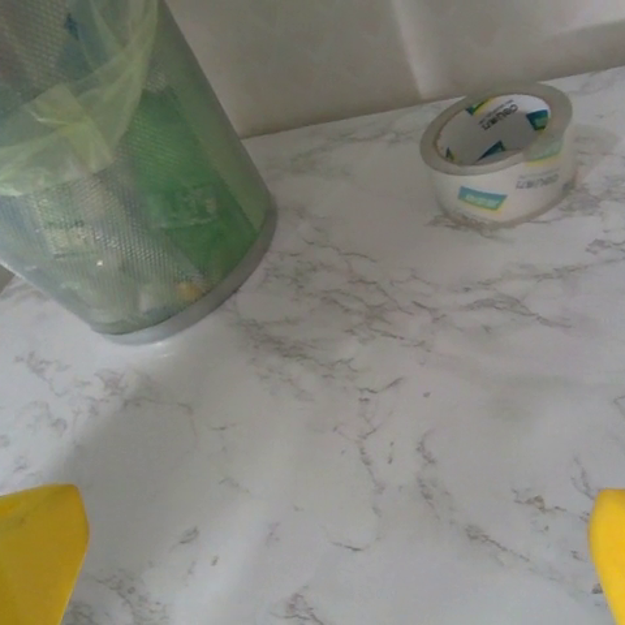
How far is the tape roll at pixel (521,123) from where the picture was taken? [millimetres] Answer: 378 millimetres
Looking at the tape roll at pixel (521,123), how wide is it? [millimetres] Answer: 91 millimetres
